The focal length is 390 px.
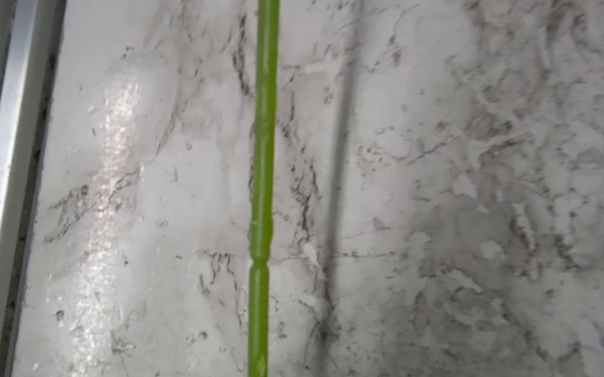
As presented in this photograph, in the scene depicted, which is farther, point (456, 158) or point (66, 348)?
point (456, 158)

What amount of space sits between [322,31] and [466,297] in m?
0.112

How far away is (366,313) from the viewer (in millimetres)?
151

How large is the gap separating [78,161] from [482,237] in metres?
0.159

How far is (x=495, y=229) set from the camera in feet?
0.532

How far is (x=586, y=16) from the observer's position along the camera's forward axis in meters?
0.179

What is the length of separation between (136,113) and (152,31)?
0.103 ft

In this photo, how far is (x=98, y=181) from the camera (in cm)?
14.1

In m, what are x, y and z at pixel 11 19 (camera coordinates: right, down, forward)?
(-0.115, -0.062, 0.145)

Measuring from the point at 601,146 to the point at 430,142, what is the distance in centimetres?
6.9

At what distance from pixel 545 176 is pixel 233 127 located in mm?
124

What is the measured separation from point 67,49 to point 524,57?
181 millimetres

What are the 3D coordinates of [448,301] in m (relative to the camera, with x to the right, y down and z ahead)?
(0.055, 0.041, 0.156)

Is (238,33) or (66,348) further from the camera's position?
(238,33)

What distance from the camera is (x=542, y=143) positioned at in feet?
0.555

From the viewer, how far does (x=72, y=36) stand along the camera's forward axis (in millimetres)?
147

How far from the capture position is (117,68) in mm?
148

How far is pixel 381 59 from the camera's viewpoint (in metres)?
0.164

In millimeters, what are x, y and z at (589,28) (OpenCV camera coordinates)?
(114, -59, 178)

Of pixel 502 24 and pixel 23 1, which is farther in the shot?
pixel 502 24

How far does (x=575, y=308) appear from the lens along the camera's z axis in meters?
0.164
